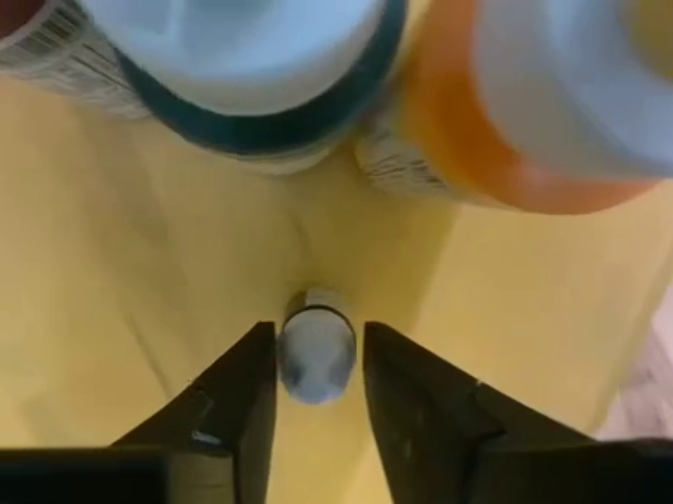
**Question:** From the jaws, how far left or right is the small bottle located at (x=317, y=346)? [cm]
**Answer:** 0.3 left

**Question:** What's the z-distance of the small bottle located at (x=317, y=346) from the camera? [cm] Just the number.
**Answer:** 10.0

